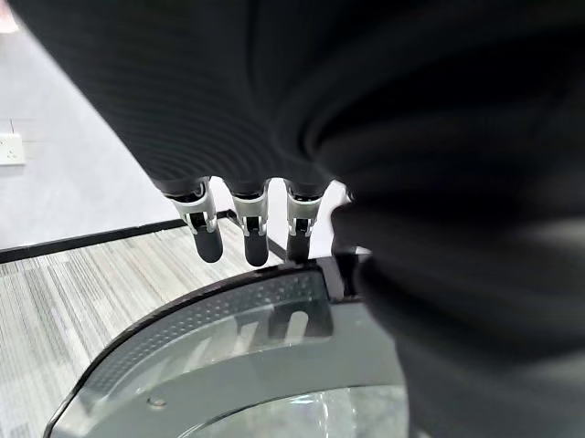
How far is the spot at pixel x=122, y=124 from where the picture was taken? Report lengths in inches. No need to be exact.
3 in.
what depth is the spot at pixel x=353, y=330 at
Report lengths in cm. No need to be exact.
13 cm.
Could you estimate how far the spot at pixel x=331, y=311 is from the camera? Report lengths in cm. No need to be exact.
13 cm.
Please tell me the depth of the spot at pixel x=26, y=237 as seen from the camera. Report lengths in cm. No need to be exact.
77 cm.
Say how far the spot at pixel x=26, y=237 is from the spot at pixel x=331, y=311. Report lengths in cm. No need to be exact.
99 cm.
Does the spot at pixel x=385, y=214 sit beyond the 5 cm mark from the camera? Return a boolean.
True
